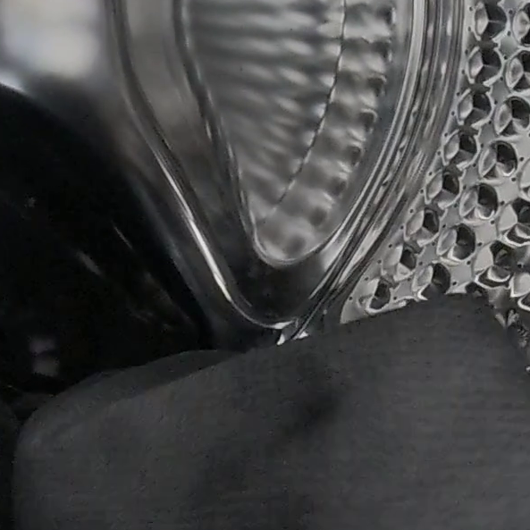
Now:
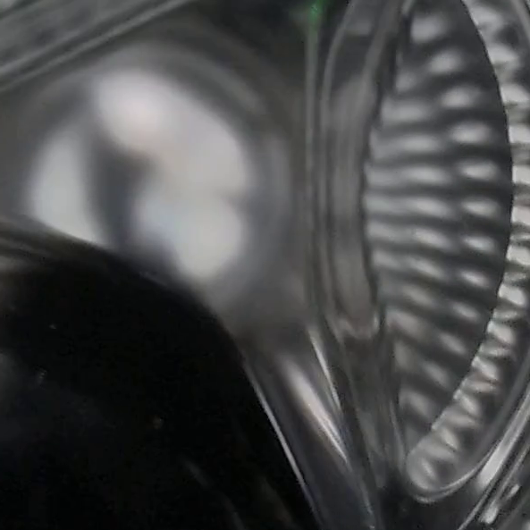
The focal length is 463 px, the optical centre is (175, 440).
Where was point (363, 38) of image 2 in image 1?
out of view
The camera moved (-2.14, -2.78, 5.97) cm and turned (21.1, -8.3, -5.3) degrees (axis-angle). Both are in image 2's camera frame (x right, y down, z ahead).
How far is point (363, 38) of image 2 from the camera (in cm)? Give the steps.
Match in image 1: out of view, so can't triangulate
Depth ~ 11.6 cm
